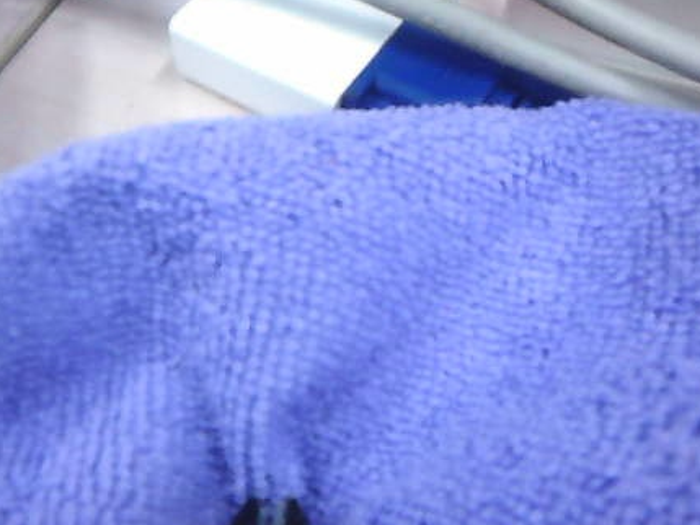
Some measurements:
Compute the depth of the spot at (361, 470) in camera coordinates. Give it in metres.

0.098

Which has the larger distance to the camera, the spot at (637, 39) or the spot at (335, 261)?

spot at (637, 39)

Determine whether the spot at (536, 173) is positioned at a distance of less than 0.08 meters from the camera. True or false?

False

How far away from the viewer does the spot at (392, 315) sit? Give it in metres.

0.104

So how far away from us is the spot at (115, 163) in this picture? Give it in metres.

0.103

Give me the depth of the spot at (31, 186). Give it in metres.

0.100

